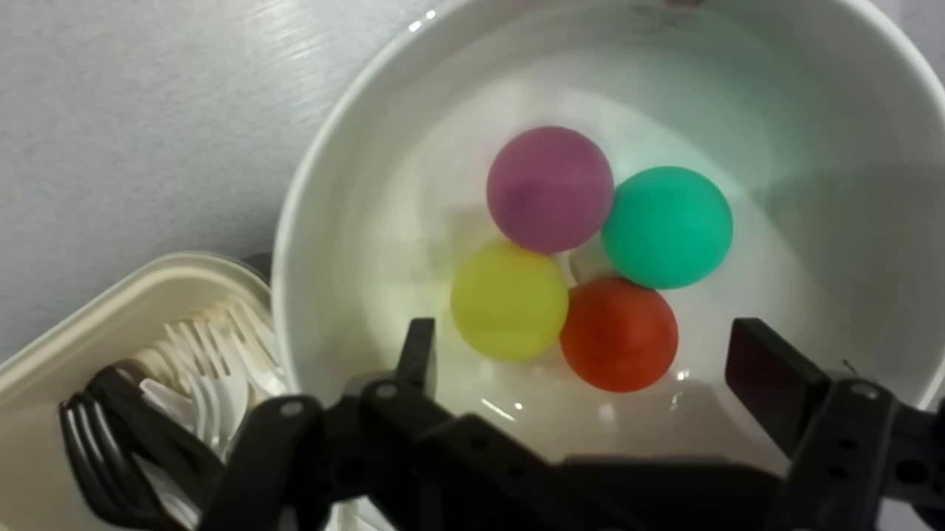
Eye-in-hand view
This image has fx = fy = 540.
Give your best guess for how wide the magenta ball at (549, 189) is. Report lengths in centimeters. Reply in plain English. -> Edge to edge, the magenta ball at (549, 189) spans 3.9 cm.
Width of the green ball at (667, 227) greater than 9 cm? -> no
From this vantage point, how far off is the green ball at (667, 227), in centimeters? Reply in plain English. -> Looking through the camera, the green ball at (667, 227) is about 16.1 cm away.
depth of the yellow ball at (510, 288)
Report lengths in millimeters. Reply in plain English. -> Seen from the camera, the yellow ball at (510, 288) lies at a depth of 175 mm.
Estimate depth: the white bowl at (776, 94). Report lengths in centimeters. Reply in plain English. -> The white bowl at (776, 94) appears at a camera distance of 15.3 cm.
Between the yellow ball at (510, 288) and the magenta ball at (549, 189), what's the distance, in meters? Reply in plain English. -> Measured in 3D, the distance from the yellow ball at (510, 288) to the magenta ball at (549, 189) is 0.035 m.
